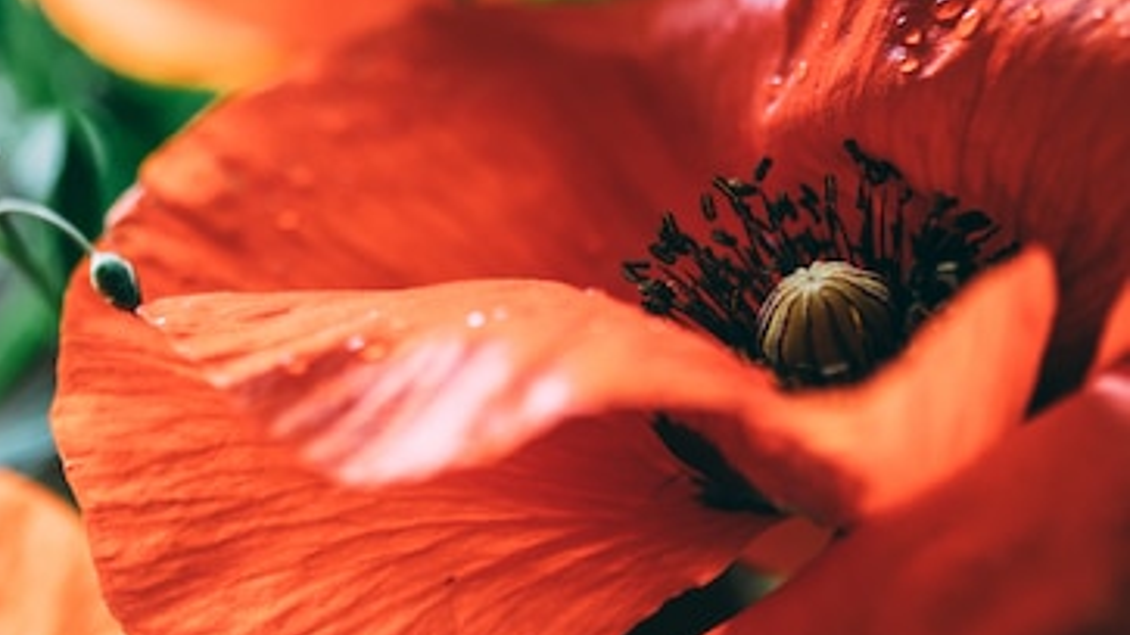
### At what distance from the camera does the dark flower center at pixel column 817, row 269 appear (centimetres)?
It's 21.4 centimetres away.

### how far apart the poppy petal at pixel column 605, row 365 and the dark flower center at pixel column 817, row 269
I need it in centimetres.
I'd say 4.4 centimetres.

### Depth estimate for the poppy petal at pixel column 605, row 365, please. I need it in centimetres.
I'd say 17.3 centimetres.

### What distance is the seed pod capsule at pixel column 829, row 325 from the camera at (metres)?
The seed pod capsule at pixel column 829, row 325 sits about 0.212 metres away.

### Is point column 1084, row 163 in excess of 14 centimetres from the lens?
Yep.

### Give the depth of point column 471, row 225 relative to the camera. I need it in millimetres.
Looks like 220 millimetres.

